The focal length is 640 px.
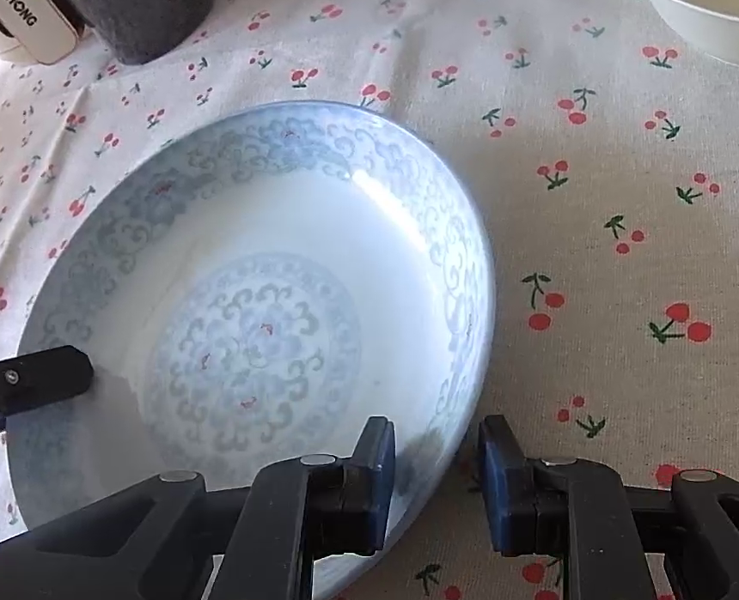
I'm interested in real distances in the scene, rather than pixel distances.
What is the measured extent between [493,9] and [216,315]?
16.9cm

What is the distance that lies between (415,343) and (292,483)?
0.08m

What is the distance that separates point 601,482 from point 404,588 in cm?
9.0

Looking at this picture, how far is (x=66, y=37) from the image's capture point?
0.32 m

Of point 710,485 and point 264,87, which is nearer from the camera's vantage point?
point 710,485

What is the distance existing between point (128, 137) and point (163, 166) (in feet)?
0.37

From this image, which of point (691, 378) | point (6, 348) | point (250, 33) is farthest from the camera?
point (250, 33)

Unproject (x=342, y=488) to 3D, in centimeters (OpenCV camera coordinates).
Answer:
(-0.4, 2.9, 9.6)

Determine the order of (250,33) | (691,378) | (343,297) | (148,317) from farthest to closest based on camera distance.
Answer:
(250,33) → (148,317) → (343,297) → (691,378)

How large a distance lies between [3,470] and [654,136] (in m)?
0.28

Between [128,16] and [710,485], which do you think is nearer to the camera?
[710,485]

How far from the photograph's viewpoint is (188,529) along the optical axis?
0.264 ft

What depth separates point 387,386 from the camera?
167 mm

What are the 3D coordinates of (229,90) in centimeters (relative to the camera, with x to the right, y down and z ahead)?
(-6.7, -9.8, 28.7)

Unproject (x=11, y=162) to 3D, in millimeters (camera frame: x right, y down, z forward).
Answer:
(-225, -82, 348)

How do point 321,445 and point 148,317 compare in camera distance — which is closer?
point 321,445

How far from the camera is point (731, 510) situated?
0.07 meters

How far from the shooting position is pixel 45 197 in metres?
0.31

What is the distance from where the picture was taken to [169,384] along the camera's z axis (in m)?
0.20

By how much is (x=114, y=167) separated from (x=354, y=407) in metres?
0.20

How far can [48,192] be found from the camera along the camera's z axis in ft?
1.02

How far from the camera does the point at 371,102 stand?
0.24 m

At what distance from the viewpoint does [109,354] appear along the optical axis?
0.20 meters
